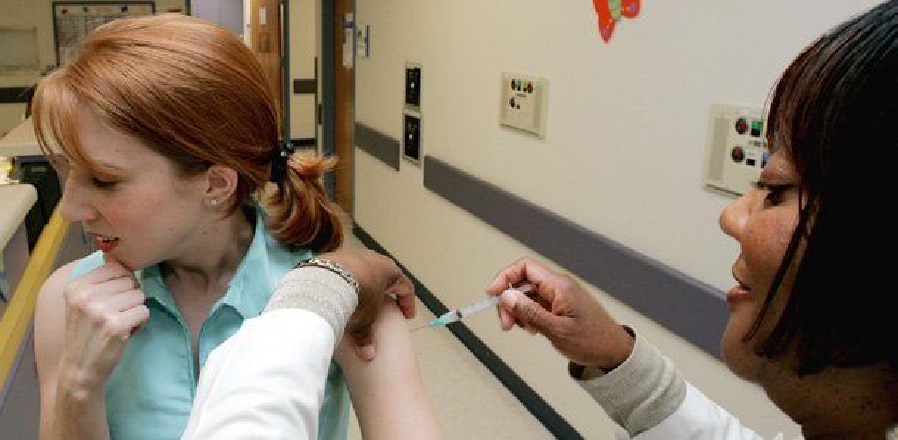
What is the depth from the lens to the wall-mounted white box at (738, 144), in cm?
171.7
